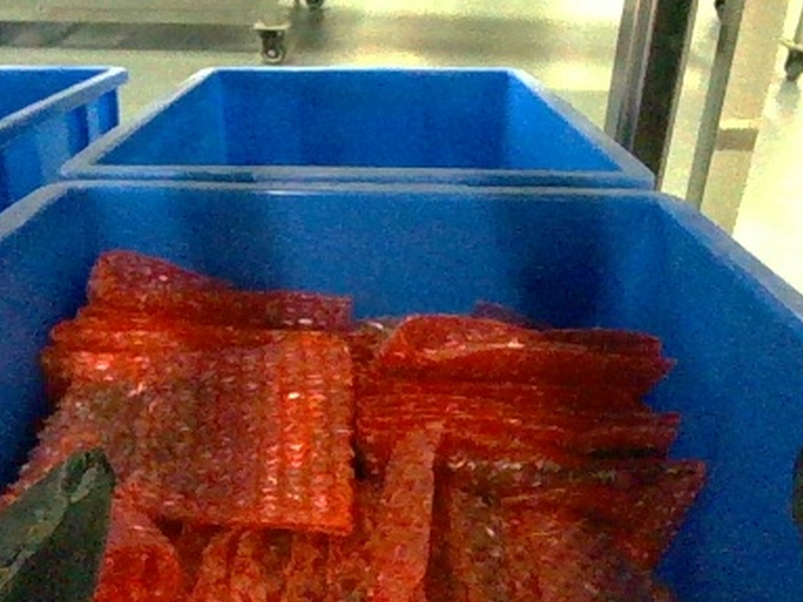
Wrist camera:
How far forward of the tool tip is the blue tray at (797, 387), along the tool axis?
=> 6.4 inches
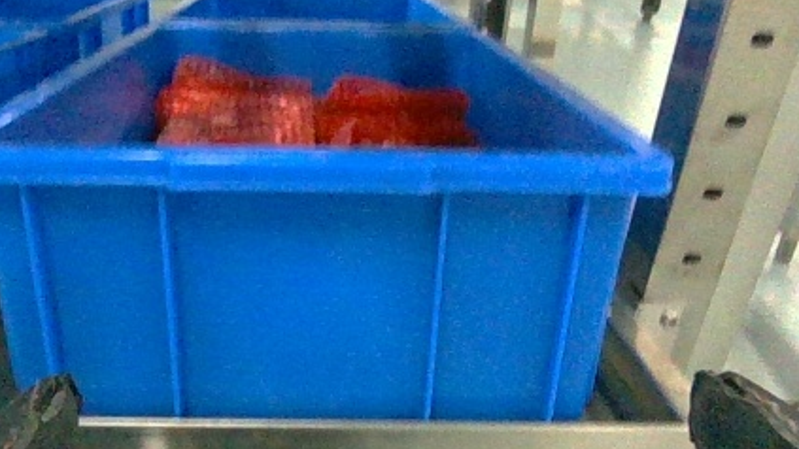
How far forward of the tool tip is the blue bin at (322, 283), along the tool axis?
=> 9.6 inches
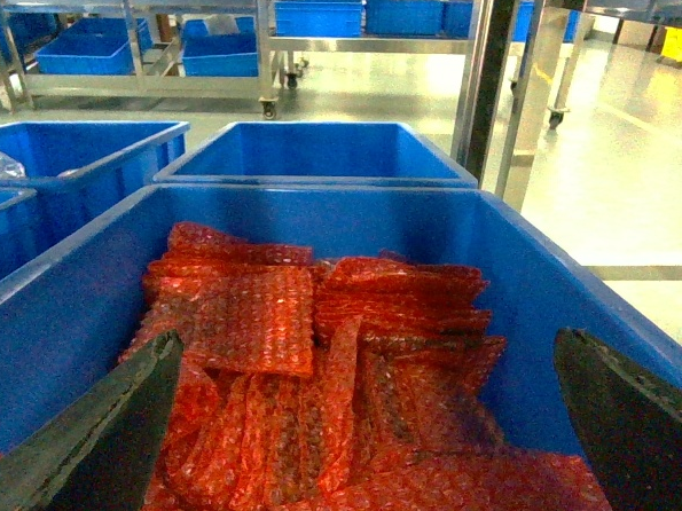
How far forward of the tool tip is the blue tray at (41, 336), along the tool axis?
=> 5.2 inches
